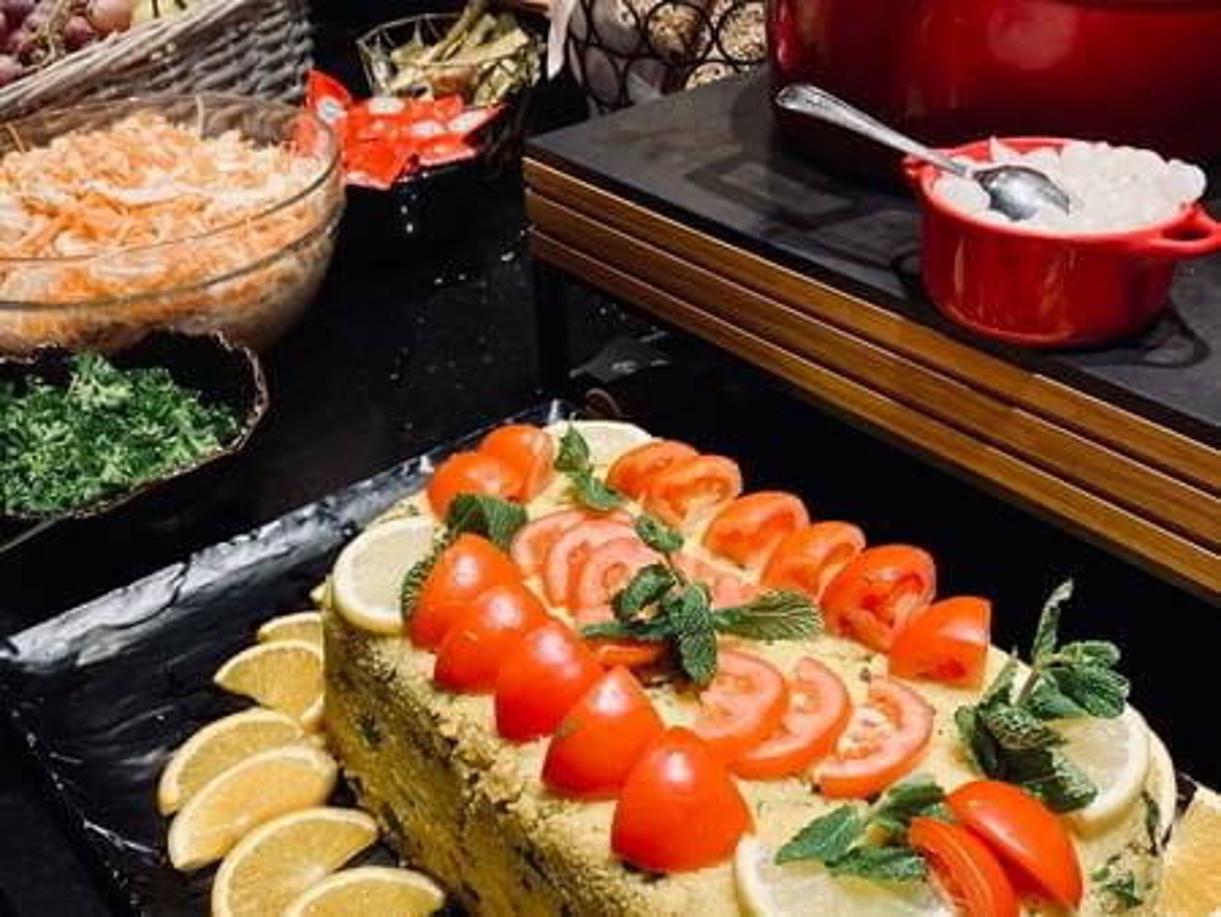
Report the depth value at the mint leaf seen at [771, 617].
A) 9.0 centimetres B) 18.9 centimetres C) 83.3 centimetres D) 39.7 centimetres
C) 83.3 centimetres
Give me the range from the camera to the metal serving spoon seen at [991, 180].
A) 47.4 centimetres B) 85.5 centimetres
B) 85.5 centimetres
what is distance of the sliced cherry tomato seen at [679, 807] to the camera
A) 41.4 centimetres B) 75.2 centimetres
B) 75.2 centimetres
